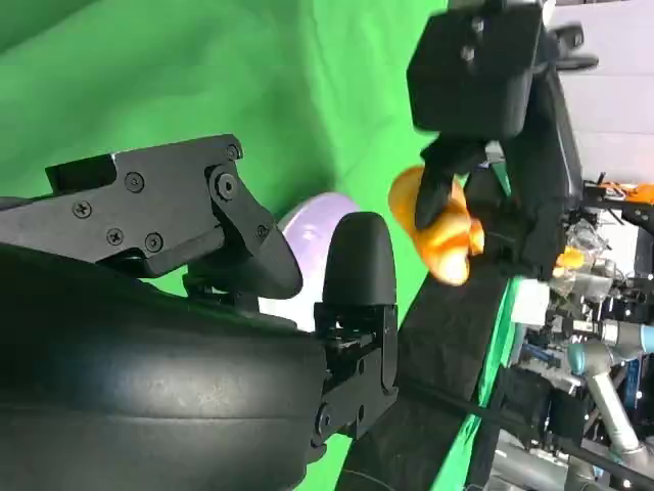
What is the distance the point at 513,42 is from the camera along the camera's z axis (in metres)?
0.180

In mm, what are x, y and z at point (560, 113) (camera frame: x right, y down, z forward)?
(128, -75, 217)

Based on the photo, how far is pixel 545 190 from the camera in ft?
0.804

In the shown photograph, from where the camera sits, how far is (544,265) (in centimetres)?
27.2

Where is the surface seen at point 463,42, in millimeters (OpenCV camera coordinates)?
(65, -100, 191)

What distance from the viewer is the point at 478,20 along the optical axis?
187 millimetres

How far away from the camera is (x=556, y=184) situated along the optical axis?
240mm

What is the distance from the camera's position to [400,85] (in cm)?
44.1

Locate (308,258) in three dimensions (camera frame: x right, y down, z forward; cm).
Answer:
(-1.6, 0.8, 34.4)

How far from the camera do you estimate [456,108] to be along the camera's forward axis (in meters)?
0.208

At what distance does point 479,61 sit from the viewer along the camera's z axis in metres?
0.188

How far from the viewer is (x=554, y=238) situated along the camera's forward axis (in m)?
0.264
